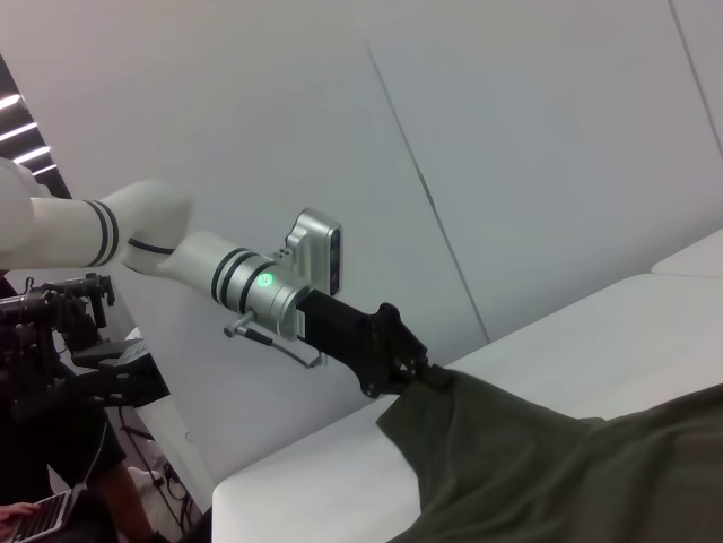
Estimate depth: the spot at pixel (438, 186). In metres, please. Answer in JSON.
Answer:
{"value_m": 0.934}
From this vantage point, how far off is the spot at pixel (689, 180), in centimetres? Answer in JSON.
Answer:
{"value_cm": 98.1}
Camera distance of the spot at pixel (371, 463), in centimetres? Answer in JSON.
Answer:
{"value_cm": 68.9}
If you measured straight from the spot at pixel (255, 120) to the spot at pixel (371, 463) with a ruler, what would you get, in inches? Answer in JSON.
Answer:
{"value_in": 17.6}
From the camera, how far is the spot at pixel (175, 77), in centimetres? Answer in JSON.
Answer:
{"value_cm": 83.8}
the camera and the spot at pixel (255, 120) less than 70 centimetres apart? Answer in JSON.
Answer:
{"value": false}
